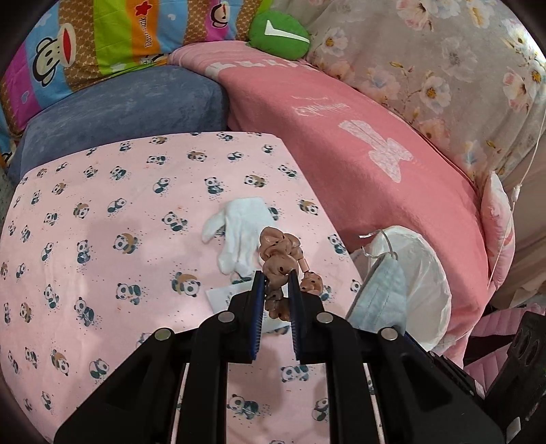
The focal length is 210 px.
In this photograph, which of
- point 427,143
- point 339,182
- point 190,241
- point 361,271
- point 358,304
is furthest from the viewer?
point 427,143

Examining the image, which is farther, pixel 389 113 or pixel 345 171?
pixel 389 113

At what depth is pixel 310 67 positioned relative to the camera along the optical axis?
881mm

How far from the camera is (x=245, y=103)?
544mm

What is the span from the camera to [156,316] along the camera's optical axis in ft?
0.62

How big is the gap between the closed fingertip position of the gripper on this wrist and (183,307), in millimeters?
142

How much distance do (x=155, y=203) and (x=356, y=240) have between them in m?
0.45

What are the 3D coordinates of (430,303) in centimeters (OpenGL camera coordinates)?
(33.9, -17.7, -35.3)

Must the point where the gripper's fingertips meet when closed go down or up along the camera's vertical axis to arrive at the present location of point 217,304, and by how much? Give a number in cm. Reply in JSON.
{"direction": "down", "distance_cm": 5.6}

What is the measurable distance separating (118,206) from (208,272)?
0.557 ft

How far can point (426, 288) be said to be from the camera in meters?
0.38

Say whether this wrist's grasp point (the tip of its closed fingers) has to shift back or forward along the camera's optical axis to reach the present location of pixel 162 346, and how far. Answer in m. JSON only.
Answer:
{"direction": "back", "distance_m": 0.073}

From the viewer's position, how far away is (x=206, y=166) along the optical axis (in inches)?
13.02

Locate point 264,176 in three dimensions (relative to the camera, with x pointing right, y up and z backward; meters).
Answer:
(-0.023, 0.082, -0.358)

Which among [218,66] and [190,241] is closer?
[190,241]

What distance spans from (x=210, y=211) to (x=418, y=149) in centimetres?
76.9

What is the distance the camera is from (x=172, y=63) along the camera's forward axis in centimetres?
61.3

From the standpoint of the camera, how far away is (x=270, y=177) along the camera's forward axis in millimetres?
361

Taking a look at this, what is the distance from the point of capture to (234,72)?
1.761 feet

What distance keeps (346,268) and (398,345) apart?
0.830 feet

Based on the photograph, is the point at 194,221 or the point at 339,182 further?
the point at 339,182

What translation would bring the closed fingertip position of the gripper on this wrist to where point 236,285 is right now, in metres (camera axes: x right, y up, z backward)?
(-0.048, -0.037, -0.104)

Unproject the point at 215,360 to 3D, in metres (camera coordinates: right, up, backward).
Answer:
(-0.020, -0.043, -0.054)

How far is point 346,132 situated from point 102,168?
53.8 cm

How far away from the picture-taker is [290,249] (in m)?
0.14

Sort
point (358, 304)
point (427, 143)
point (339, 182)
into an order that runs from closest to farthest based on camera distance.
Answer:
point (358, 304) < point (339, 182) < point (427, 143)

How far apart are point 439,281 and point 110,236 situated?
23.88 inches
